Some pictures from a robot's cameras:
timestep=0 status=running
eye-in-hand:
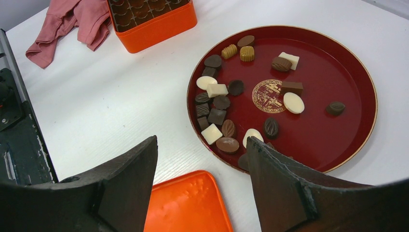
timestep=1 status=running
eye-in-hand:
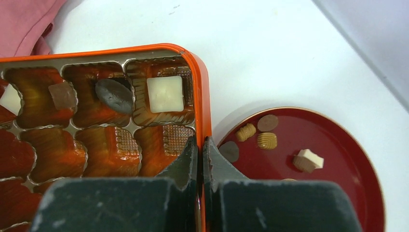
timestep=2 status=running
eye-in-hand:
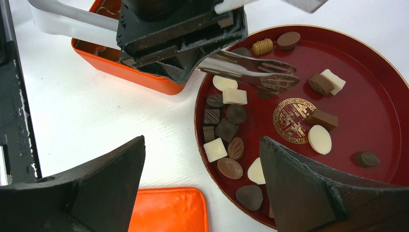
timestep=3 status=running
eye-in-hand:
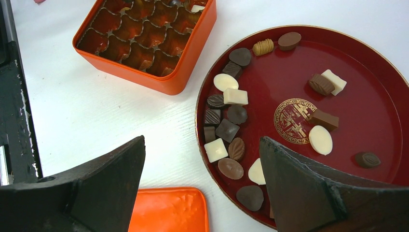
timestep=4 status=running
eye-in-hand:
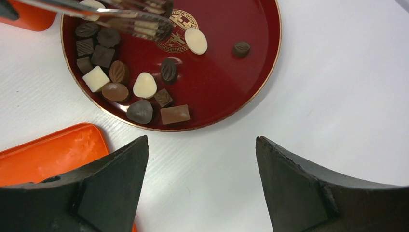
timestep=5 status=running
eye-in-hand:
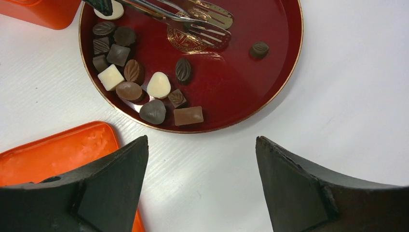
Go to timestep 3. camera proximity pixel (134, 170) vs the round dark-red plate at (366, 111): Pixel (134, 170).
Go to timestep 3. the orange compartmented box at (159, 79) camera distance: 0.294 m.
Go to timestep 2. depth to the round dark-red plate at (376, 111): 0.301 m.
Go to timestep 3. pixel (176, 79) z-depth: 0.304 m.
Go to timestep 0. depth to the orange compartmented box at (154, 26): 0.452 m.
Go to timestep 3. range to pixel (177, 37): 0.336 m.
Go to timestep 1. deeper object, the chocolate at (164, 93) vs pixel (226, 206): The chocolate at (164, 93).
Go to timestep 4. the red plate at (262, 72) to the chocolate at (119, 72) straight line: 0.198 m.
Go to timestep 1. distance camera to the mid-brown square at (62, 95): 0.167 m.
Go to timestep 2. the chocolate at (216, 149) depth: 0.292 m.
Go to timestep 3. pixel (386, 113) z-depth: 0.299 m.
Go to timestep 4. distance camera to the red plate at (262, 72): 0.295 m.
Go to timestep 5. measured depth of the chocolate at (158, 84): 0.270 m.
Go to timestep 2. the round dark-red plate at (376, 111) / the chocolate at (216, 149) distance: 0.241 m.
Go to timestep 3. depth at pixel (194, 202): 0.290 m.
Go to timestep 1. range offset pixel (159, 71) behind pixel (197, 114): 0.035 m.
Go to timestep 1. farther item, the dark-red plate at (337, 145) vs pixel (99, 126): The dark-red plate at (337, 145).
